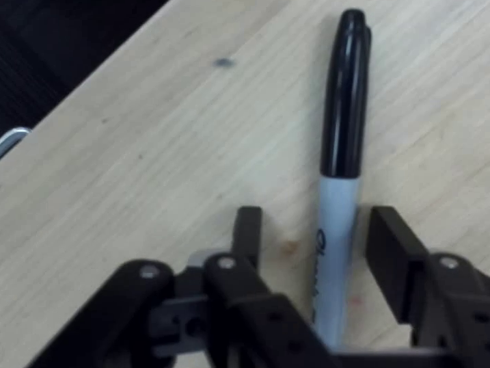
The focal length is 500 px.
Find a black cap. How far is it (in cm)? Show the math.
Pixel: (350, 52)
Opposite edges: (339, 177), (354, 9)
Size in the image = sqrt((354 - 339)**2 + (177 - 9)**2) = 169 px
True size ~ 5.0 cm
Distance = focal length * true size / size in the image = 500 * 5.0 / 169 = 14.8 cm
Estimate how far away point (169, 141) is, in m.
0.163
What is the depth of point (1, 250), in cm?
16.8
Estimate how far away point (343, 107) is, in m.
0.153
